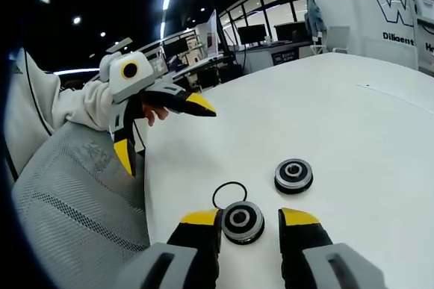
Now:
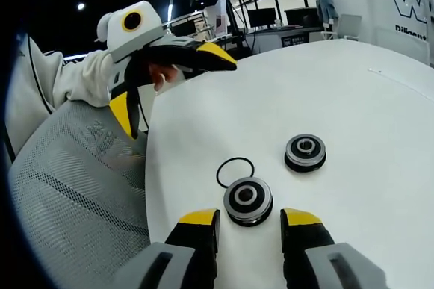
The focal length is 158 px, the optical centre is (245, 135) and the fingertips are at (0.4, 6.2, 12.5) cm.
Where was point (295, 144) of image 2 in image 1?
[283, 169]
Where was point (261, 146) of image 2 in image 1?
[253, 170]
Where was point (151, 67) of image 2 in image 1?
[144, 105]
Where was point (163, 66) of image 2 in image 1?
[155, 107]
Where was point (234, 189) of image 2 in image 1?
[229, 212]
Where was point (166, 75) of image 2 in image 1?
[158, 114]
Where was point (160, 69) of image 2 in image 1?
[152, 108]
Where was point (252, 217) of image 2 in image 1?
[247, 236]
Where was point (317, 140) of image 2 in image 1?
[304, 163]
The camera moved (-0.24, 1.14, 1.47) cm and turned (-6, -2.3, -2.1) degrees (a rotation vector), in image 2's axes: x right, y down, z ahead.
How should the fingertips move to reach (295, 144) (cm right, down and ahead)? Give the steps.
Same point in image 1: (283, 169)
Lens distortion: small
Without the rotation = (283, 169) rotated by (6, 2.3, 2.1) degrees = (288, 154)
Parallax in y = 154 - 144 = 10 px
Pixels from centre = 154 - 135 = 19 px
Depth = (focal length · move down - pixels from centre · move ahead) / parallax = (158 · 1.14 - 19 · 1.47) / 10 = (180.12 - 27.93) / 10 = 152.19 / 10 = 15.2 cm
Right of the camera = (x - centre x) · depth / focal length = (295 - 245) · 15.2 / 158 = 4.8 cm
Down from the camera = (y - centre y) · depth / focal length = (144 - 135) · 15.2 / 158 = 0.9 cm
From the fingertips = (right, down, depth) - fingertips = (4.8, 0.9, 15.2) - (0.4, 6.2, 12.5) = (4.4, -5.3, 2.7) cm
Would closing now pinch that exact spot? no
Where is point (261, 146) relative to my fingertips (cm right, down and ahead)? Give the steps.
Same point in image 1: (253, 170)
Lens distortion: small
Without the rotation = (253, 170) rotated by (6, 2.3, 2.1) degrees = (258, 153)
Parallax in y = 153 - 146 = 7 px, too small to triangulate
Depth ≈ 19.1 cm
Right of the camera = (x - centre x) · depth / focal length = (261 - 245) · 19.1 / 158 = 1.9 cm
Down from the camera = (y - centre y) · depth / focal length = (146 - 135) · 19.1 / 158 = 1.3 cm
From the fingertips = (right, down, depth) - fingertips = (1.9, 1.3, 19.1) - (0.4, 6.2, 12.5) = (1.5, -4.9, 6.6) cm
Would closing now pinch that exact spot? no
